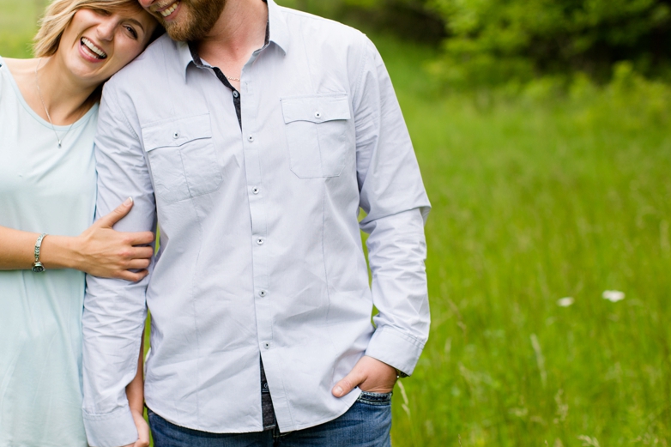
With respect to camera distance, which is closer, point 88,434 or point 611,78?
point 88,434

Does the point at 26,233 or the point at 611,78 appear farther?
the point at 611,78

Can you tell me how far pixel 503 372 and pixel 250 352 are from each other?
7.02 ft

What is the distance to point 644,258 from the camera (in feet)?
16.0

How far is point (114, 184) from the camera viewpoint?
1.94 meters

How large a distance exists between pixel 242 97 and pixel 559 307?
3.12m

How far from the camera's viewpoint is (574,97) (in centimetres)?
1221

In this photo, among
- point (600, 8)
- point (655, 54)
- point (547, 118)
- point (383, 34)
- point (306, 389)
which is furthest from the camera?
point (383, 34)

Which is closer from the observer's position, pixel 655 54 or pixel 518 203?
pixel 518 203

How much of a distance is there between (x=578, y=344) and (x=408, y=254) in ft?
7.48

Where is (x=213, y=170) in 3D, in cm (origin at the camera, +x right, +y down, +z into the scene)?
(-31, -14, 186)

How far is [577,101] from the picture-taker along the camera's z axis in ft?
39.5

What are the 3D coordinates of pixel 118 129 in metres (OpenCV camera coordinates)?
(-0.58, -0.25, 1.93)

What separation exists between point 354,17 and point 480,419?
27.4 metres

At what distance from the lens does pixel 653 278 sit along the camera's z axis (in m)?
4.61

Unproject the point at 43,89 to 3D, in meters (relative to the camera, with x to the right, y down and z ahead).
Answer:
(-0.82, -0.38, 2.04)

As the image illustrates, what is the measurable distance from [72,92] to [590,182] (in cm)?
577

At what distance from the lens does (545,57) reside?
16433 mm

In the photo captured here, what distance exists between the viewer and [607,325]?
13.6 feet

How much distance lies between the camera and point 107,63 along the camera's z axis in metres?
2.00

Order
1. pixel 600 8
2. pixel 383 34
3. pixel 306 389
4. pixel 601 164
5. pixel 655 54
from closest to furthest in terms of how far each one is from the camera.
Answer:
pixel 306 389
pixel 601 164
pixel 600 8
pixel 655 54
pixel 383 34

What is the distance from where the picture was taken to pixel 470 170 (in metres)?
7.95

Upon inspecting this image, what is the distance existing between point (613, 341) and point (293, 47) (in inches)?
104
